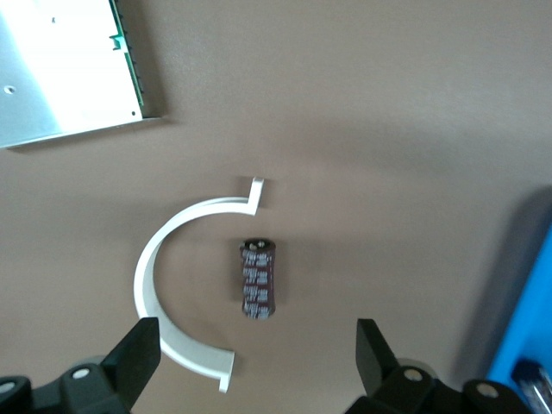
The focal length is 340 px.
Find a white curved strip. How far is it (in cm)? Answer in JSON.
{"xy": [210, 361], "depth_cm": 30.4}
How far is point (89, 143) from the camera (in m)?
0.261
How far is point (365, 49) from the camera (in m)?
0.244
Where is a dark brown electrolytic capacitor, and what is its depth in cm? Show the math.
Location: (257, 252)
Edge pixels: (257, 238), (257, 318)
Span in pixels = 318 − 238 = 80 px
Physical span ≈ 6.7 cm
Depth = focal length × physical span / span in pixels = 340 × 6.7 / 80 = 28.5 cm
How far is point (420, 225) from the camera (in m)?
0.286
